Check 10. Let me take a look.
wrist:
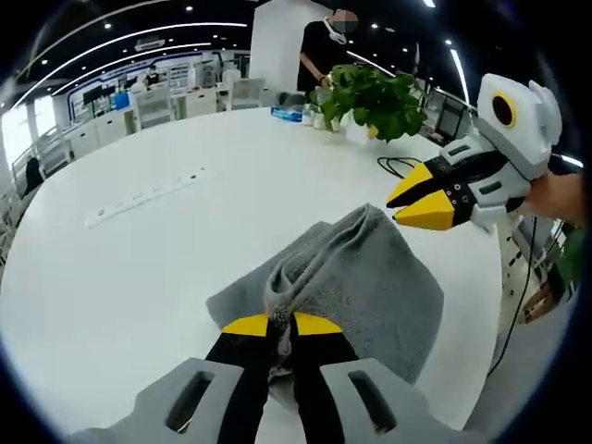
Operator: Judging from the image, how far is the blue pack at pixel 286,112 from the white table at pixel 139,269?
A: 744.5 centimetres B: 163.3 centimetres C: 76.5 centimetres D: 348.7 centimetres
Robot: C
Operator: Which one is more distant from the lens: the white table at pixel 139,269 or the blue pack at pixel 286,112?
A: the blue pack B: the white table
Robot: A
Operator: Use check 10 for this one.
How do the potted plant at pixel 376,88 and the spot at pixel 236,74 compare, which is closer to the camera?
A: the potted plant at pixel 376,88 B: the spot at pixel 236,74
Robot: A
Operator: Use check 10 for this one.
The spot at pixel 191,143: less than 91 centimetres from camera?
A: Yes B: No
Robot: A
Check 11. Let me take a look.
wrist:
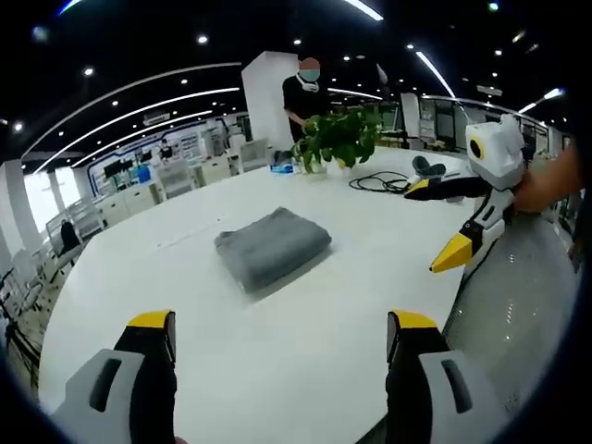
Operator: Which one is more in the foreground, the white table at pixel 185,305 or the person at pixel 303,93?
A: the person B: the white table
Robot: B
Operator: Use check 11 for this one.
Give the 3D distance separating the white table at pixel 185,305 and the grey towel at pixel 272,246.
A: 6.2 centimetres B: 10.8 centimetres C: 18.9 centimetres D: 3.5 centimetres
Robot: C
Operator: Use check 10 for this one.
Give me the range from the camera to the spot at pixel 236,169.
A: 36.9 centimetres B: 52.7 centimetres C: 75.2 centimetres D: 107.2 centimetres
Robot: A
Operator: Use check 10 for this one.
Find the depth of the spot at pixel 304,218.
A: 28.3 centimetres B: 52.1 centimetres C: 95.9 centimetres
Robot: A
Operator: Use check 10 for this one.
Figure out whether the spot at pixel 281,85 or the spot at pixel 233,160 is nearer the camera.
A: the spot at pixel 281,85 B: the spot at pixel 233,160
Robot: B
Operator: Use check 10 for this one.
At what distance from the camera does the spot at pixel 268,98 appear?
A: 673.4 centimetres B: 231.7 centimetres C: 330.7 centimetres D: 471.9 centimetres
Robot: B
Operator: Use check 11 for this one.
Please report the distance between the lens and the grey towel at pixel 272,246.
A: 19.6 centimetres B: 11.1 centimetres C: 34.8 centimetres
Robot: C
